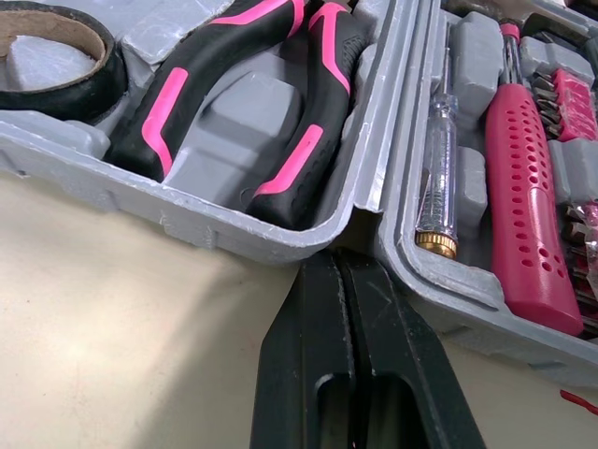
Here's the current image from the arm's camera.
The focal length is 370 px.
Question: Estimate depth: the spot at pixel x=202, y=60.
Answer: That's 10.0 cm.

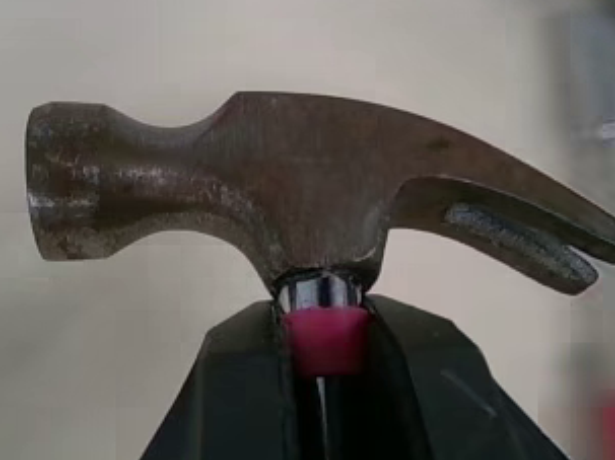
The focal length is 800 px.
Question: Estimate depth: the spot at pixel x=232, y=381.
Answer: That's 7.6 cm.

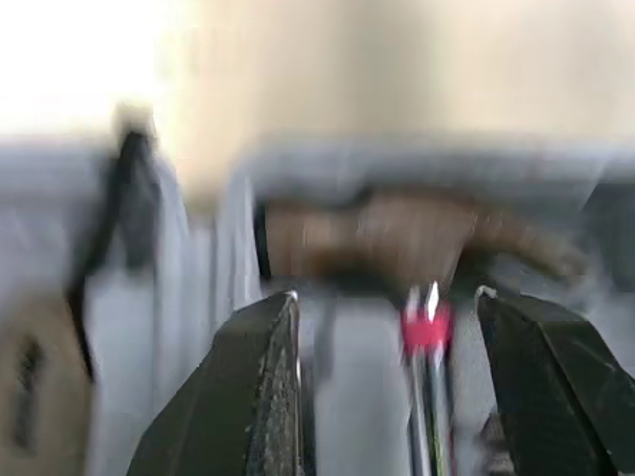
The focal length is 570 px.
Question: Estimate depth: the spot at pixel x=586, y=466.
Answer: That's 5.9 cm.

